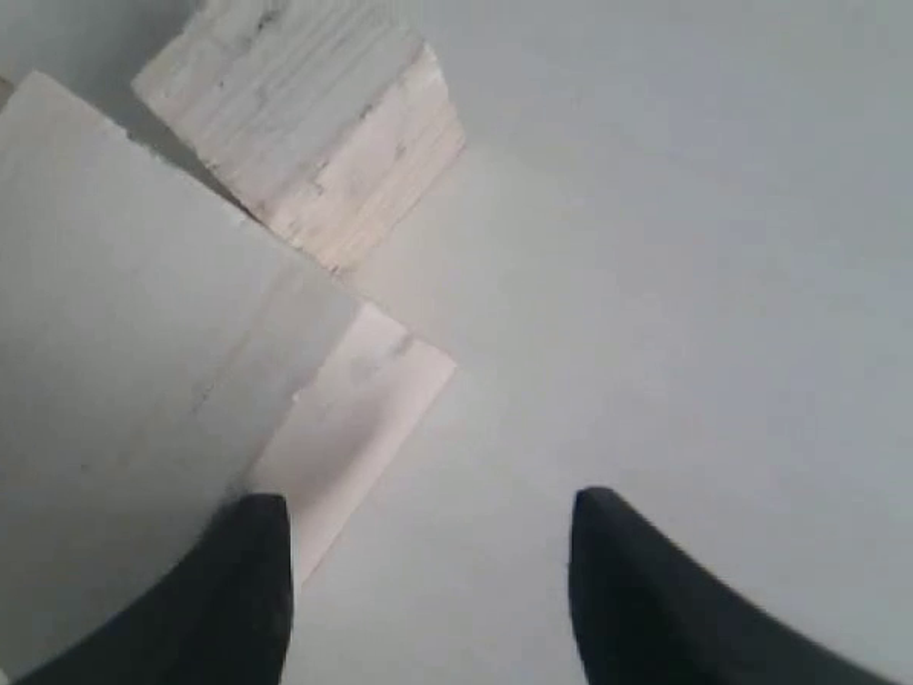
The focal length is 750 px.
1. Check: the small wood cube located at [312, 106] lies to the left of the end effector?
Yes
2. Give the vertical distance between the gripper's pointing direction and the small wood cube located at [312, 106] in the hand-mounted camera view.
Up: 6.4 centimetres
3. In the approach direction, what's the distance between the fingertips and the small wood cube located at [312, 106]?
6.4 centimetres
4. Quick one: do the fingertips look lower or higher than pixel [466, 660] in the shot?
Higher
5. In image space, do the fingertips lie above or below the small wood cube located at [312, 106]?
Below
